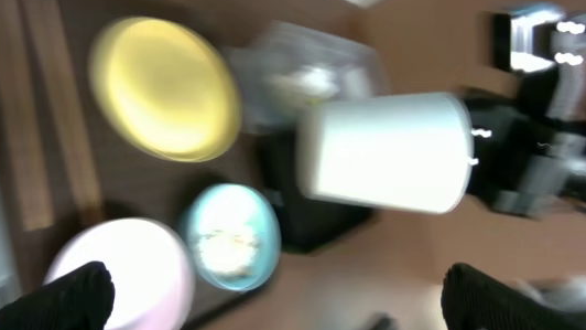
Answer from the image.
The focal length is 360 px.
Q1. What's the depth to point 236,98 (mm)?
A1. 518 mm

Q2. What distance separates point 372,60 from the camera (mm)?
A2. 735 mm

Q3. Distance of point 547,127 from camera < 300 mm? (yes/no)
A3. yes

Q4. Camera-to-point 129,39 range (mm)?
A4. 406 mm

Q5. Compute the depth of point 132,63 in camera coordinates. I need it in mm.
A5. 410 mm

